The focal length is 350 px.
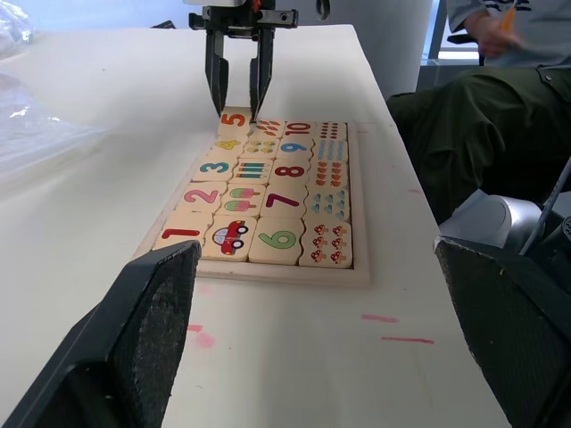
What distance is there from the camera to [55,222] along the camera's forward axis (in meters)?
0.22

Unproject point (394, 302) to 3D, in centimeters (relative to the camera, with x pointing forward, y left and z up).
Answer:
(16.7, -5.2, -4.2)

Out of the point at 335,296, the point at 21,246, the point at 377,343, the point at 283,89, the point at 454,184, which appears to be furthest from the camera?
the point at 454,184

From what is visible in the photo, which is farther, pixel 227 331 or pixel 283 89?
pixel 283 89

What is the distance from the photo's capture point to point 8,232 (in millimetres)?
213

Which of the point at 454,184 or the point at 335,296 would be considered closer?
the point at 335,296

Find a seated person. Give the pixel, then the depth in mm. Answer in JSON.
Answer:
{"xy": [500, 107], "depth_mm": 712}

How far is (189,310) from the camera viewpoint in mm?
92

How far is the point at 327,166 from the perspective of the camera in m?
0.26

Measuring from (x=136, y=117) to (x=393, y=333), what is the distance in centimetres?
32.2

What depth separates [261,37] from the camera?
0.30 meters

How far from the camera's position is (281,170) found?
0.839 ft

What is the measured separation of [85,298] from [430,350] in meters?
0.16

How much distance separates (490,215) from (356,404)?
13.06 inches

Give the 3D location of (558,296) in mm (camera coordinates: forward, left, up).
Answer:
(65, -51, -15)

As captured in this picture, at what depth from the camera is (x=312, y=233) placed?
201 millimetres

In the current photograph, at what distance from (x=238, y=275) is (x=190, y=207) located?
6.6 centimetres

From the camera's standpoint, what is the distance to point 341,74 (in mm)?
448
